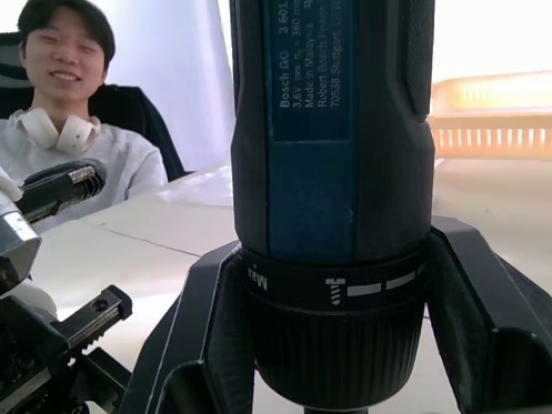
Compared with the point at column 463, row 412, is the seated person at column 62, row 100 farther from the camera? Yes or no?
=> Yes
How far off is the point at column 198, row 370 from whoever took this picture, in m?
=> About 0.060 metres
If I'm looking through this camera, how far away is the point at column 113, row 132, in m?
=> About 1.020 metres
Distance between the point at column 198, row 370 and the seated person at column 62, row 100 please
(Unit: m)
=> About 1.069 metres
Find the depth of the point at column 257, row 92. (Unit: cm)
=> About 7.0 centimetres
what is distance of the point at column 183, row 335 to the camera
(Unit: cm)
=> About 6.6 centimetres
